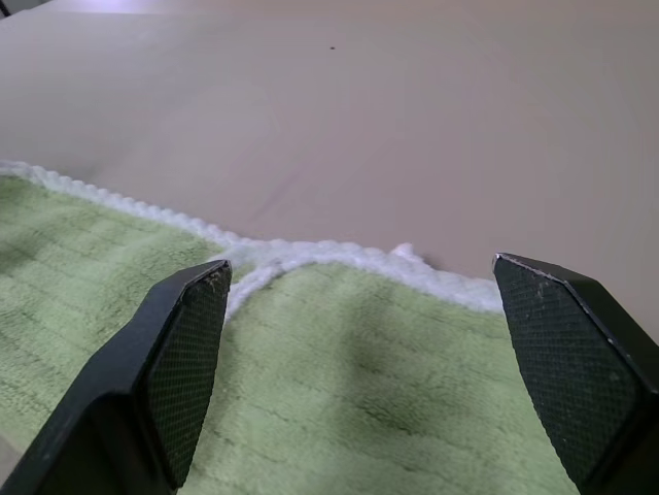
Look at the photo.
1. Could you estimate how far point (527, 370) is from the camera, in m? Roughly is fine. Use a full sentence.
Looking through the camera, point (527, 370) is about 0.09 m away.
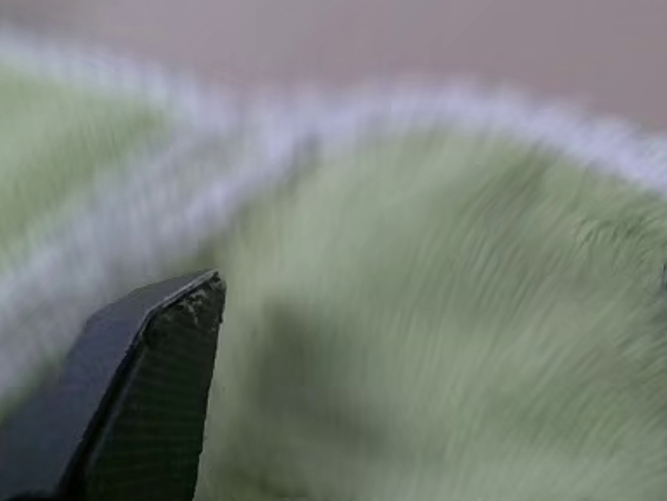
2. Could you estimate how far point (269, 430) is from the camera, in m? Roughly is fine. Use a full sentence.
Looking through the camera, point (269, 430) is about 0.10 m away.
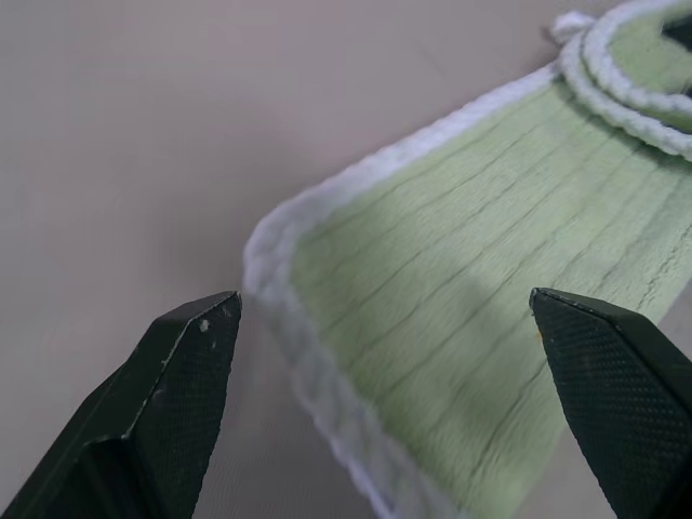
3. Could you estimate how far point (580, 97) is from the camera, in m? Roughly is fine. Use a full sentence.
Looking through the camera, point (580, 97) is about 0.20 m away.
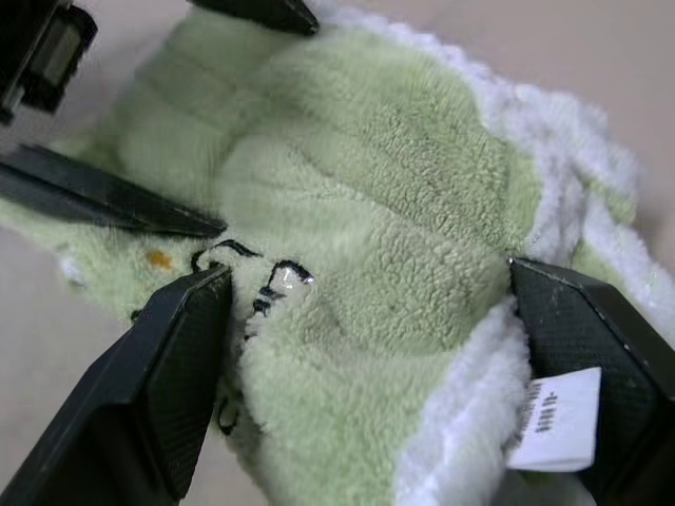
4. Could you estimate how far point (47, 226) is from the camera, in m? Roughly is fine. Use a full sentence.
Looking through the camera, point (47, 226) is about 0.11 m away.
